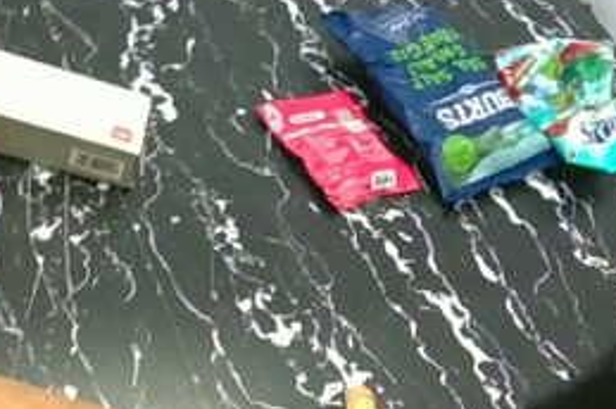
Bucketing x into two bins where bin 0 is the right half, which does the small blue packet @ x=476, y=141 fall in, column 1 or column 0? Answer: column 0
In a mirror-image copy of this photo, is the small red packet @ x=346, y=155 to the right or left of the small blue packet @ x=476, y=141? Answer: right
